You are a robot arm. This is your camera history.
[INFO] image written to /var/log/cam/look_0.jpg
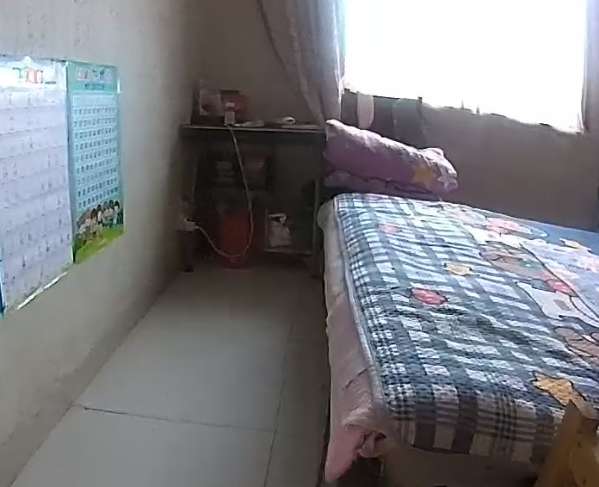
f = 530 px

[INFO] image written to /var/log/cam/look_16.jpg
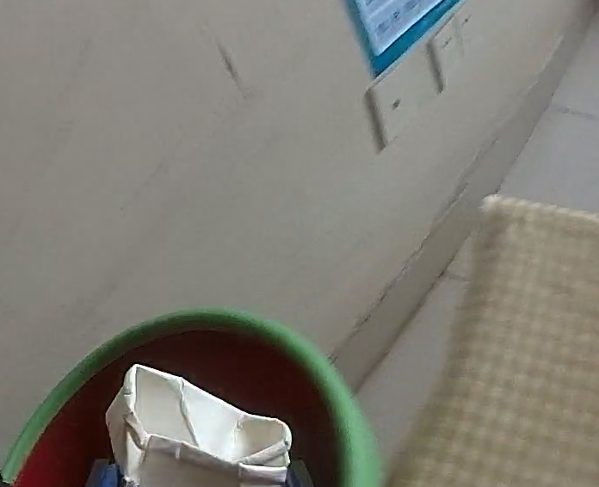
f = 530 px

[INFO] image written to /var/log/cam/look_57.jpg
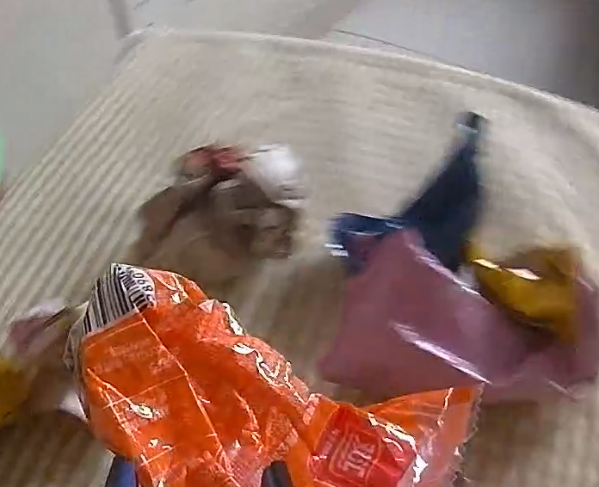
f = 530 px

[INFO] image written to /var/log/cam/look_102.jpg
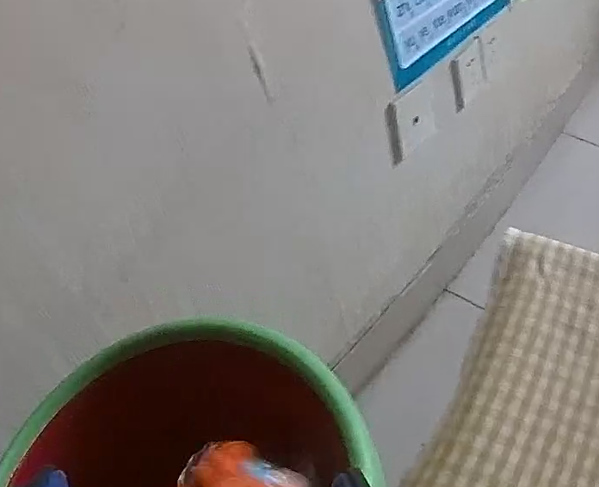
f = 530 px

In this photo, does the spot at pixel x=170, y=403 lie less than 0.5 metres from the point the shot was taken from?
yes
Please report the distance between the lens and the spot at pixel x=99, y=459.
0.34 metres
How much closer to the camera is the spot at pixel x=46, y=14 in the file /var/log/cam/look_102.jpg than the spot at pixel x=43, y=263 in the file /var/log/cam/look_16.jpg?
0.07 metres
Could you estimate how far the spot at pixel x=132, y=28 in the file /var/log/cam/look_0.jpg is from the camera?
1.77 metres
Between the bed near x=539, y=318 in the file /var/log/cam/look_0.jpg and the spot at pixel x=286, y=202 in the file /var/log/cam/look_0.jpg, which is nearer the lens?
the bed near x=539, y=318 in the file /var/log/cam/look_0.jpg
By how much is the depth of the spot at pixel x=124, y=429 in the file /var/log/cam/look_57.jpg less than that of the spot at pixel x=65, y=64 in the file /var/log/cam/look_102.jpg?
0.22 metres
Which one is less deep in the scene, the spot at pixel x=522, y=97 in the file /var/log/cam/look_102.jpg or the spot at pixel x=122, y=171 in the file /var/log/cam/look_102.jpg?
the spot at pixel x=122, y=171 in the file /var/log/cam/look_102.jpg
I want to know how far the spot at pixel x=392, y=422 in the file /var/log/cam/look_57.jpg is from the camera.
0.14 metres
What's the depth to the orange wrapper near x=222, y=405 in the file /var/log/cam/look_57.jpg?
0.13 metres
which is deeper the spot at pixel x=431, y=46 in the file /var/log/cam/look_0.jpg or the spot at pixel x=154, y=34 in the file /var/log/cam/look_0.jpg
the spot at pixel x=431, y=46 in the file /var/log/cam/look_0.jpg
